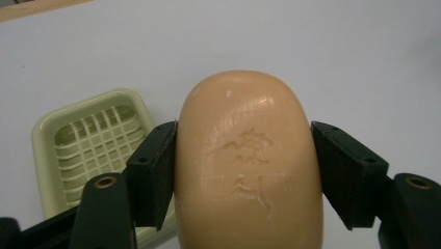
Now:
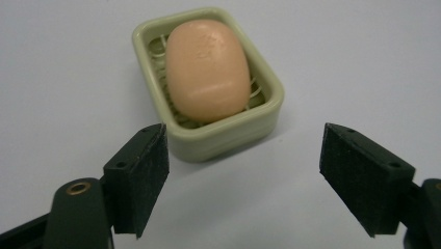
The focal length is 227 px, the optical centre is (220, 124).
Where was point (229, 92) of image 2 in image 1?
hidden
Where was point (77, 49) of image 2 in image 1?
out of view
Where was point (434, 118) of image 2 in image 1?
hidden
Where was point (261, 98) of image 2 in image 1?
hidden
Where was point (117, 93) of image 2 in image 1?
[22, 189]
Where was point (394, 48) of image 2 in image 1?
[311, 113]
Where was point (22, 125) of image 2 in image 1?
out of view
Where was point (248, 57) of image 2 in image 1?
hidden
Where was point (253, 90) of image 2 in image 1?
hidden
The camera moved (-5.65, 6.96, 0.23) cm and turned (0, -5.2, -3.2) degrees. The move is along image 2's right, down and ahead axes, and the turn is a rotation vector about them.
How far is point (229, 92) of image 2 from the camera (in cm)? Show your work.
In image 1: hidden, so can't triangulate
Estimated depth ≈ 14.2 cm
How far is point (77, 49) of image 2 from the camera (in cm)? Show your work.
In image 1: out of view, so can't triangulate
Estimated depth ≈ 21.7 cm
